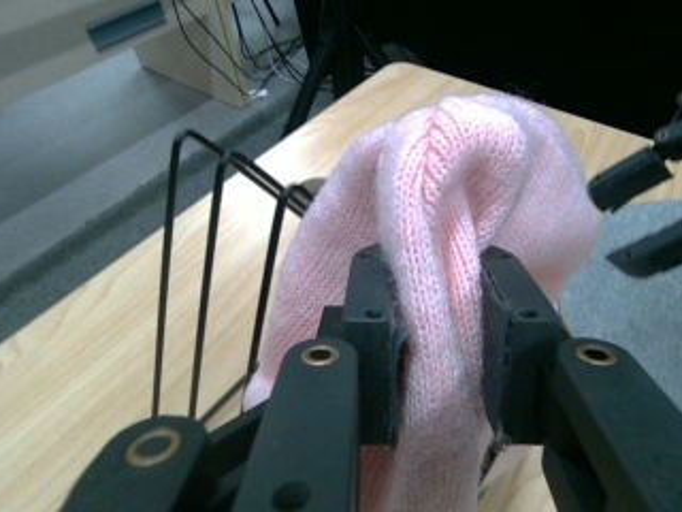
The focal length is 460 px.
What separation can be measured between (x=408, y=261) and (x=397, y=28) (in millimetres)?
1418

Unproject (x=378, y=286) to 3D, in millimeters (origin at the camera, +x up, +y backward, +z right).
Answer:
(-6, -89, 7)

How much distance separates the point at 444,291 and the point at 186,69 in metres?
1.796

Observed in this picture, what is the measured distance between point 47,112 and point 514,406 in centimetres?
196.8

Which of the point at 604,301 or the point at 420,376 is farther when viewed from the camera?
the point at 604,301

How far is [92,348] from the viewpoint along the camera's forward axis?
1.102ft

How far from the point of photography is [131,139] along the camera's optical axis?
153.4 centimetres

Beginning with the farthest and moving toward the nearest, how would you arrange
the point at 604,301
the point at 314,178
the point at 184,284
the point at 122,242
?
the point at 122,242 → the point at 314,178 → the point at 184,284 → the point at 604,301

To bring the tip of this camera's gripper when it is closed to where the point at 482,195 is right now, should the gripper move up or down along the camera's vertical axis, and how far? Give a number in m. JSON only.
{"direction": "up", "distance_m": 0.021}

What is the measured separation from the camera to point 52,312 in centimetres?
36.0

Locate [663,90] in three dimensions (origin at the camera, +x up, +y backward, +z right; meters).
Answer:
(0.379, -0.986, 0.739)

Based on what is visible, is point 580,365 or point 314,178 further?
point 314,178

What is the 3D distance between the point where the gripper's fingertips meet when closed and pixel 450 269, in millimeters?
21

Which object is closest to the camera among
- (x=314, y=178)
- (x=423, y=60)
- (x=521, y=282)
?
(x=521, y=282)

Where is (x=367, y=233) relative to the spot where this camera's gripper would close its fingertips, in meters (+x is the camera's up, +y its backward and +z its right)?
(0.013, -0.008, -0.013)

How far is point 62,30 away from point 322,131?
978 mm

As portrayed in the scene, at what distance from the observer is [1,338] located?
107.9 cm

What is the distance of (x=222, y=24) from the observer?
4.740 ft

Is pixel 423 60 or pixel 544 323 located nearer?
pixel 544 323

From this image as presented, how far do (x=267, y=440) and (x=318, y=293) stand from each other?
0.081 metres

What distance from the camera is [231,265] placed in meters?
0.375

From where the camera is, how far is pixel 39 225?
1.305 m

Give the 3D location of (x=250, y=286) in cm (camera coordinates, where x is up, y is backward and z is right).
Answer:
(-2.4, -35.9, -6.8)

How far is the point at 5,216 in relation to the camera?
1337 millimetres

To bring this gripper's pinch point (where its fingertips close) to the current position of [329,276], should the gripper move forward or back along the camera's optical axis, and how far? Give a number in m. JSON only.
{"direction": "forward", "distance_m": 0.021}

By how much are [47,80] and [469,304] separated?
1.350 metres

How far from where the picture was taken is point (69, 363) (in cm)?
33.0
